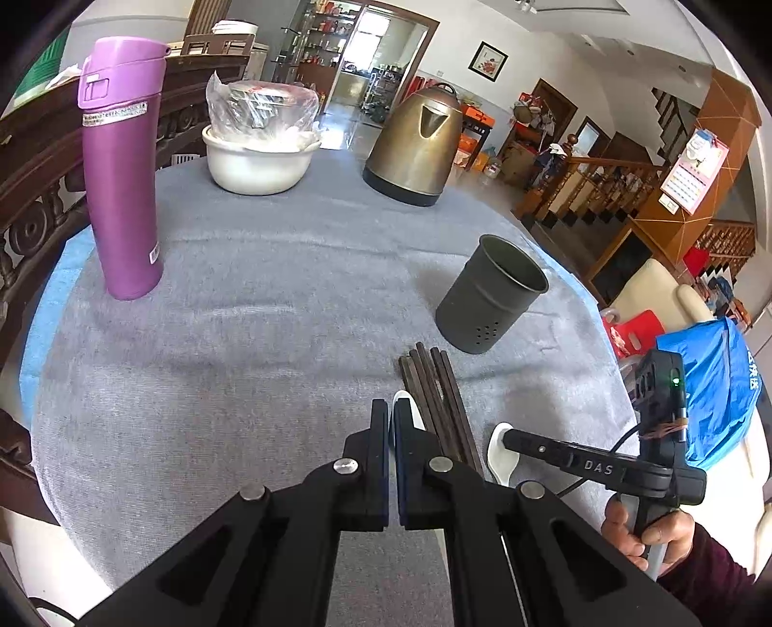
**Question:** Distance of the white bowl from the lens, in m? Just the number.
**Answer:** 0.309

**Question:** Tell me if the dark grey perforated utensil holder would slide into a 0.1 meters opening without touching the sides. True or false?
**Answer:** true

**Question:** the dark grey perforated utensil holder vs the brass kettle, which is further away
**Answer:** brass kettle

